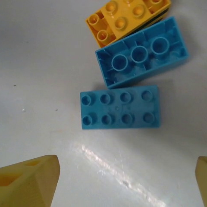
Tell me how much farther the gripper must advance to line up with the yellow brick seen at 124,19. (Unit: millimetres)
73 mm
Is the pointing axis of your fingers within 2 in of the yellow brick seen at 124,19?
No
